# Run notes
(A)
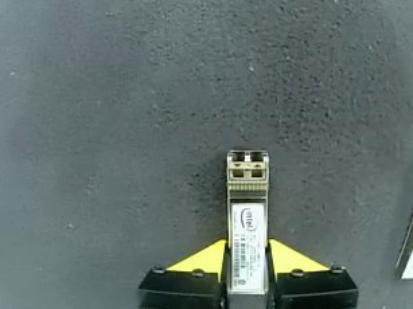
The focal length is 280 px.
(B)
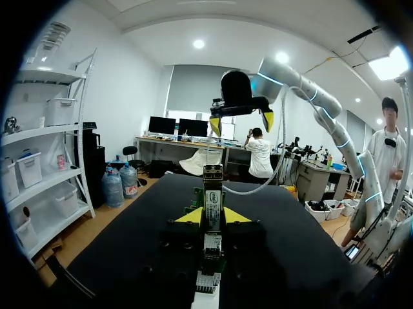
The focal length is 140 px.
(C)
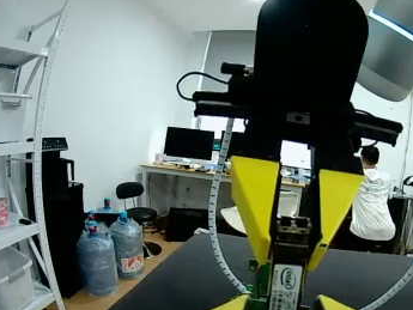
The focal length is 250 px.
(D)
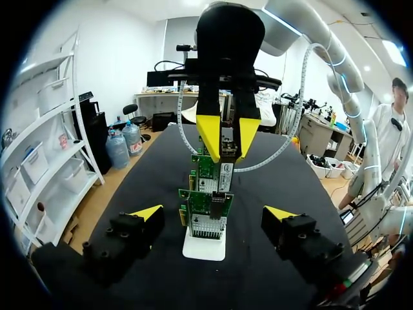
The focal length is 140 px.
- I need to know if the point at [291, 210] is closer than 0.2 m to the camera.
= no
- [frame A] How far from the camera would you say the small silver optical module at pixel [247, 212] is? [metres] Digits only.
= 0.100
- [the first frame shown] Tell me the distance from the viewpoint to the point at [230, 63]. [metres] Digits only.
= 0.103
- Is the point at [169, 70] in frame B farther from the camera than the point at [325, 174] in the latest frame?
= yes
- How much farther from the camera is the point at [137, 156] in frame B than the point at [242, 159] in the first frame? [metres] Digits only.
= 2.451
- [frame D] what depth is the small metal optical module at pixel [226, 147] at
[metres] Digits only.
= 0.144
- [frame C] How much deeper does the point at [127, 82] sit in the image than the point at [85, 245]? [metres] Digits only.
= 0.988
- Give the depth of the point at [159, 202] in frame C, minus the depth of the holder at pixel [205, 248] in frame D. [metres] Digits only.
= 3.044
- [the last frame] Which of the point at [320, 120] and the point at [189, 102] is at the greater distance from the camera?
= point at [189, 102]
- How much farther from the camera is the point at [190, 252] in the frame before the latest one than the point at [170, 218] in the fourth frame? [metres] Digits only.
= 0.321
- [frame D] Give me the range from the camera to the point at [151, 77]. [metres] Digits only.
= 2.291
